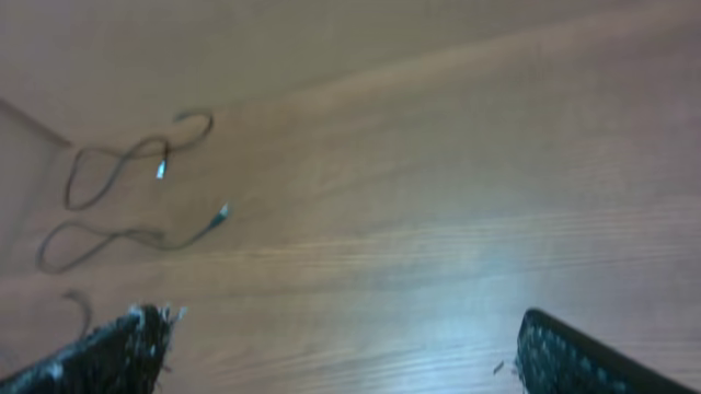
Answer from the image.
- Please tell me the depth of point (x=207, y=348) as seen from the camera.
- 55.9 centimetres
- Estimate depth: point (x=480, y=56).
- 65.7 centimetres
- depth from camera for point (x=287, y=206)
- 63.9 centimetres
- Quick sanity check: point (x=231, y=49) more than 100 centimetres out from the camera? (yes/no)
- no
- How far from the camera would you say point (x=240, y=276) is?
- 60.3 centimetres
